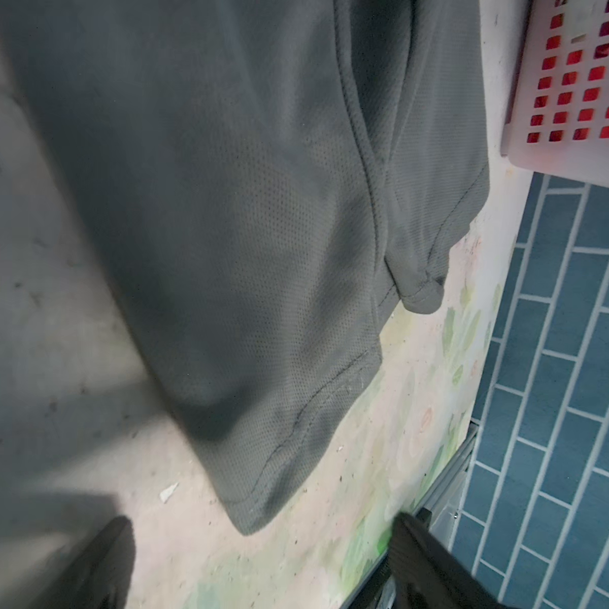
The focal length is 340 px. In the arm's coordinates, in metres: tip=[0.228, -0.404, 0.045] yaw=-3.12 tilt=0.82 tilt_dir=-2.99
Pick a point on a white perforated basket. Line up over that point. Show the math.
White perforated basket: pixel (602, 125)
Where the gripper would land: (189, 472)
Gap right in the image: about 0.287 m
Gap up in the image: about 0.118 m
Image right, in the arm's axes = (cos(yaw), sin(yaw)) = (cos(-3.12), sin(-3.12)) = (-1.000, -0.022)
Image up, in the arm's axes = (-sin(yaw), cos(yaw)) = (0.022, -1.000)
Move = gap right * image right + gap up * image up = 0.287 * (-1.000, -0.022) + 0.118 * (0.022, -1.000) = (-0.284, -0.124) m
Target = tip + move = (0.228, -0.404) + (-0.284, -0.124) = (-0.056, -0.528) m
Length of the move = sqrt((-0.284)^2 + (-0.124)^2) = 0.310 m
Lined up before moving (within 0.02 m)? 0.310 >= 0.02, so no
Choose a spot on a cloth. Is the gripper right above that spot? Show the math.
Cloth: pixel (263, 140)
Where the gripper would land: (189, 472)
Gap right in the image: about 0.024 m
Gap up in the image: about 0.094 m
Image right, in the arm's axes = (cos(yaw), sin(yaw)) = (cos(-3.12), sin(-3.12)) = (-1.000, -0.022)
Image up, in the arm's axes = (-sin(yaw), cos(yaw)) = (0.022, -1.000)
Move = gap right * image right + gap up * image up = 0.024 * (-1.000, -0.022) + 0.094 * (0.022, -1.000) = (-0.022, -0.095) m
Target = tip + move = (0.228, -0.404) + (-0.022, -0.095) = (0.206, -0.499) m
Length of the move = sqrt((-0.022)^2 + (-0.095)^2) = 0.098 m
Lined up (within 0.02 m)? 0.098 >= 0.02, so no
